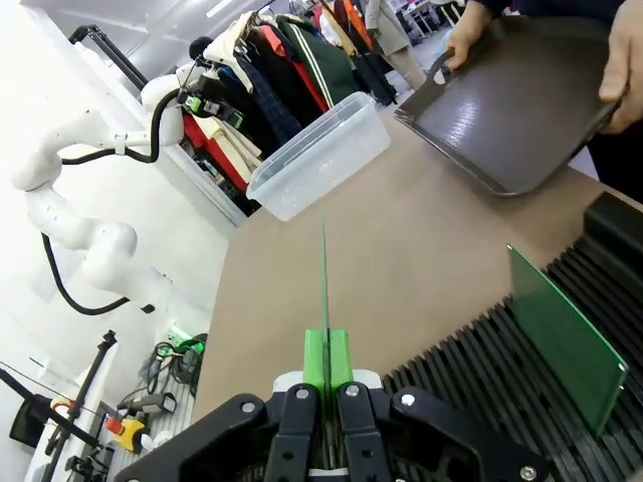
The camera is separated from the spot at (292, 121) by 178.2 centimetres.
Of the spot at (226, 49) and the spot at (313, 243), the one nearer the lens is the spot at (313, 243).
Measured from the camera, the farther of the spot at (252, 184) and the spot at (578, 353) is the spot at (252, 184).
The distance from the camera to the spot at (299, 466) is 7.5 centimetres.
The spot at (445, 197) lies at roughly 46.5 centimetres from the camera.
